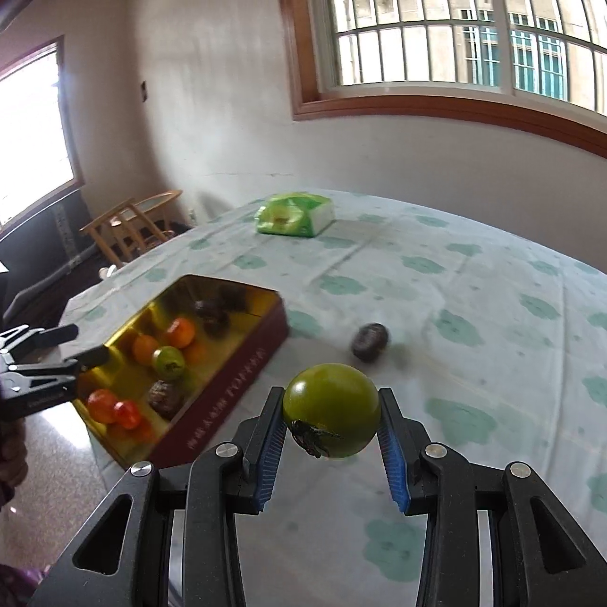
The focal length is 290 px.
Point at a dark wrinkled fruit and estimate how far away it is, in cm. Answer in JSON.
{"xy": [371, 339], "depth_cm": 27.8}
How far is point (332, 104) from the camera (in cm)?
80.9
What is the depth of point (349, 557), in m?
0.152
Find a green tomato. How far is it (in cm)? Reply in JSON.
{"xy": [332, 408], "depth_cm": 9.8}
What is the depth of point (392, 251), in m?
0.462
